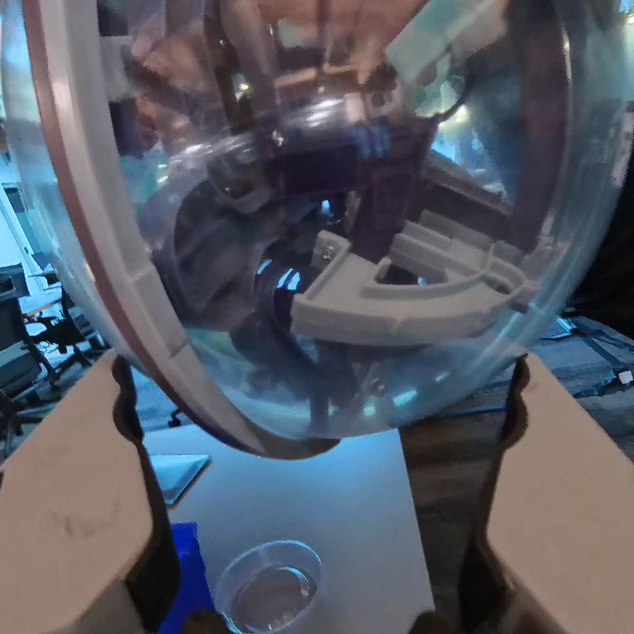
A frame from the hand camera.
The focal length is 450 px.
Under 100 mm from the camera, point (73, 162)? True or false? True.
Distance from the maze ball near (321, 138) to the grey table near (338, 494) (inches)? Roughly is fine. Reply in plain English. The 3D distance between the grey table near (338, 494) and the maze ball near (321, 138) comes to 20 in.
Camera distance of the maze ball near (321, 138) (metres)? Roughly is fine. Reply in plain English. The distance from the camera to the maze ball near (321, 138) is 0.09 m.
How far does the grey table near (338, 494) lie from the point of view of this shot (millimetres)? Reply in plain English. From the viewpoint of this photo, the grey table near (338, 494) is 534 mm away.
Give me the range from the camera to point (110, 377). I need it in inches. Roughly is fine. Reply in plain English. Point (110, 377) is at a depth of 4 in.
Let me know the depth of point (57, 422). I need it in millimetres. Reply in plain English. Seen from the camera, point (57, 422) lies at a depth of 93 mm.
